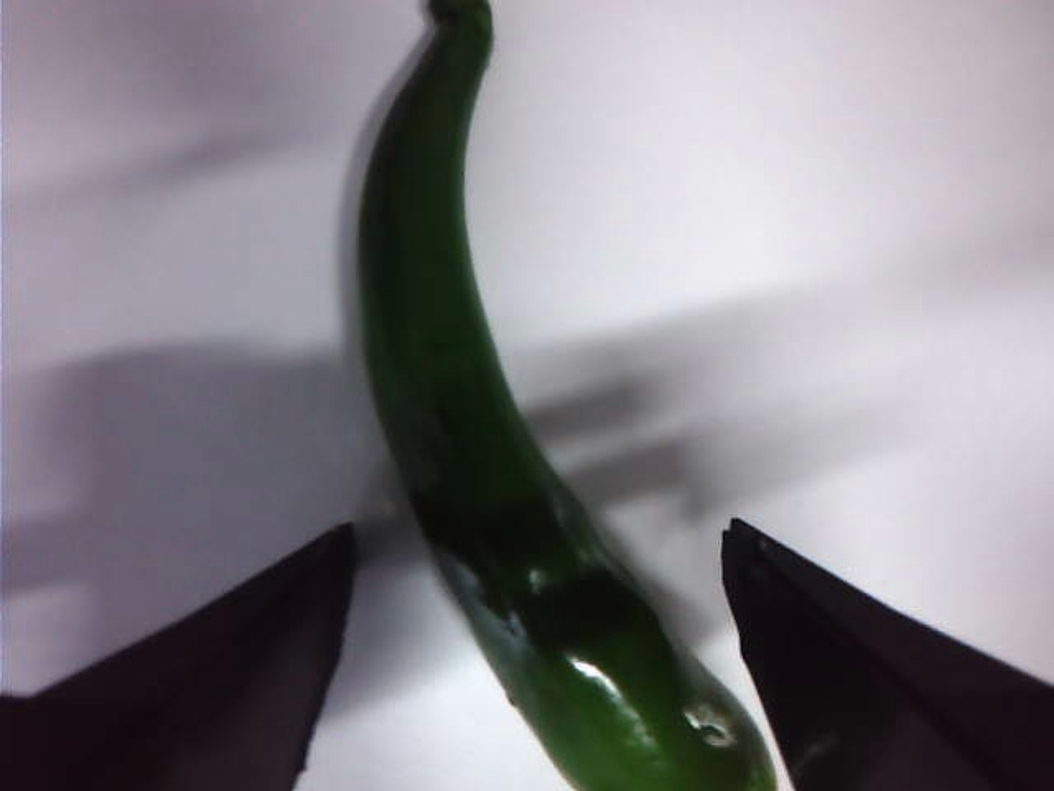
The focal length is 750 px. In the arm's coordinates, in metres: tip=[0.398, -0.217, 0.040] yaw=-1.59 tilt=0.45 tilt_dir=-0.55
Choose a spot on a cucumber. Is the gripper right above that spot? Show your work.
Cucumber: at (493, 495)
Spot straight below the gripper: (539, 547)
Offset right in the image ≈ -0.010 m
Offset up in the image ≈ 0.011 m
Image right, in the arm's axes = (cos(yaw), sin(yaw)) = (cos(-1.59), sin(-1.59)) = (-0.019, -1.000)
Image up, in the arm's axes = (-sin(yaw), cos(yaw)) = (1.000, -0.019)
Move = offset right × image right + offset up × image up = -0.010 × (-0.019, -1.000) + 0.011 × (1.000, -0.019) = (0.011, 0.010) m
Goal = tip + move = (0.398, -0.217) + (0.011, 0.010) = (0.409, -0.207) m
Distance to move = √(0.011² + 0.010²) = 0.015 m
Lined up (within 0.02 m)? 0.015 < 0.02, so yes
